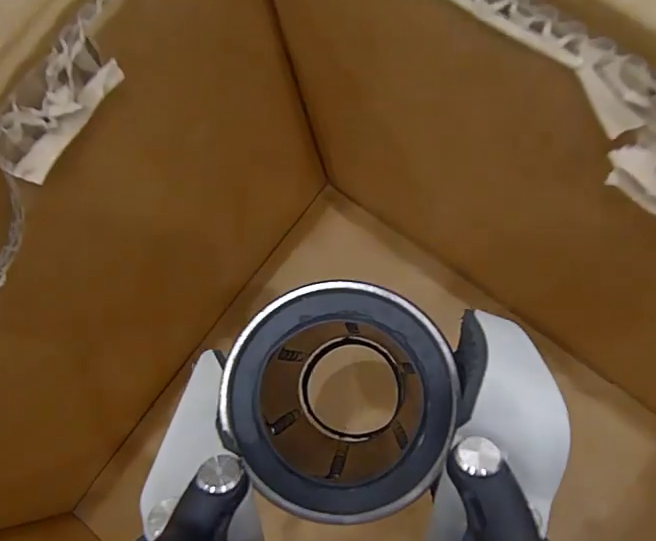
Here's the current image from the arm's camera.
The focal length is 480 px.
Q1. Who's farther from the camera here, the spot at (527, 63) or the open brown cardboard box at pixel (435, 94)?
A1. Looks like the open brown cardboard box at pixel (435, 94).

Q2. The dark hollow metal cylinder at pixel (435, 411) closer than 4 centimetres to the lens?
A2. no

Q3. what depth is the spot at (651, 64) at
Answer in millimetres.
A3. 88 millimetres.

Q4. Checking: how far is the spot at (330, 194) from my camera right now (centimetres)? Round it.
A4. About 26 centimetres.

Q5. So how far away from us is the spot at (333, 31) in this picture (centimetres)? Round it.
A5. That's 14 centimetres.

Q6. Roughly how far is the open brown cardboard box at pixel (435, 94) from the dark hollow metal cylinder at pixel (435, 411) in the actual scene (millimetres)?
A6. Looks like 88 millimetres.

